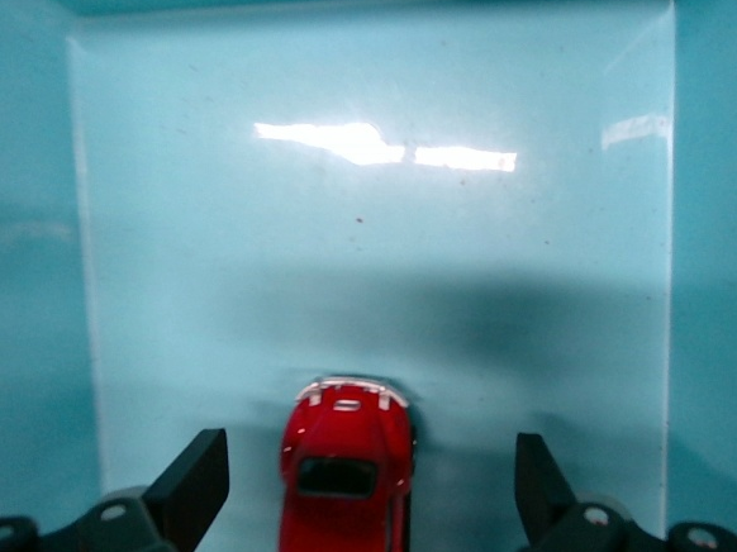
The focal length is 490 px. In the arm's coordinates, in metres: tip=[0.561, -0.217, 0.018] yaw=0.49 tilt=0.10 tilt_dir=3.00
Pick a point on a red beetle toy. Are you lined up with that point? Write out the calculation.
Red beetle toy: at (345, 472)
Going straight down, the gripper lands at: (376, 444)
Offset right in the image: about -0.009 m
Offset up in the image: about -0.003 m
Image right, in the arm's axes = (cos(yaw), sin(yaw)) = (cos(0.49), sin(0.49)) = (0.882, 0.471)
Image up, in the arm's axes = (-sin(yaw), cos(yaw)) = (-0.471, 0.882)
Move = offset right * image right + offset up * image up = -0.009 * (0.882, 0.471) + (-0.003) * (-0.471, 0.882) = (-0.007, -0.007) m
New position = tip + move = (0.561, -0.217) + (-0.007, -0.007) = (0.554, -0.224) m
Length of the move = sqrt((-0.007)^2 + (-0.007)^2) = 0.010 m
Lined up (within 0.02 m)? 0.010 < 0.02, so yes
